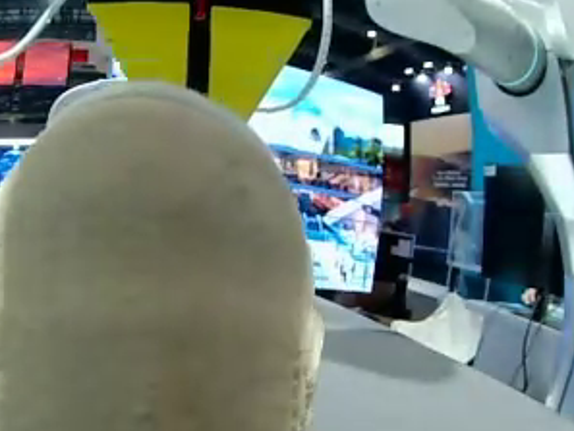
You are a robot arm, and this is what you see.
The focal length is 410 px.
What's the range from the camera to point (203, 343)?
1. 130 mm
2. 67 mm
2
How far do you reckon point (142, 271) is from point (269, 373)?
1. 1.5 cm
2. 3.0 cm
2
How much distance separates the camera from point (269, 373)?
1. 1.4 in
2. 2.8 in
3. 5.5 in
2
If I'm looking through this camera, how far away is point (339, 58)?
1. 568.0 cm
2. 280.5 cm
1
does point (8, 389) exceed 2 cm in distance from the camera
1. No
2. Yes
2
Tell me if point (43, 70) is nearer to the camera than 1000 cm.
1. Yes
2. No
1
